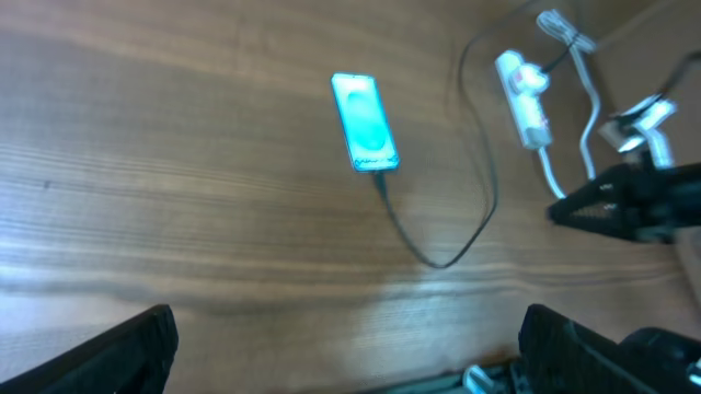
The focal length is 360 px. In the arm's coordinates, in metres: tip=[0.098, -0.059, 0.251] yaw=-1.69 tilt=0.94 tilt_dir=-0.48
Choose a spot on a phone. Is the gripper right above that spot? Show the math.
Phone: at (374, 153)
Spot straight below the gripper: (216, 338)
Offset right in the image ≈ 0.163 m
Offset up in the image ≈ 0.231 m
Image right, in the arm's axes = (cos(yaw), sin(yaw)) = (cos(-1.69), sin(-1.69)) = (-0.119, -0.993)
Image up, in the arm's axes = (-sin(yaw), cos(yaw)) = (0.993, -0.119)
Move = offset right * image right + offset up * image up = 0.163 * (-0.119, -0.993) + 0.231 * (0.993, -0.119) = (0.210, -0.189) m
Goal = tip + move = (0.098, -0.059) + (0.210, -0.189) = (0.308, -0.248) m
Length of the move = sqrt(0.210^2 + (-0.189)^2) = 0.283 m
Lined up (within 0.02 m)? 0.283 >= 0.02, so no
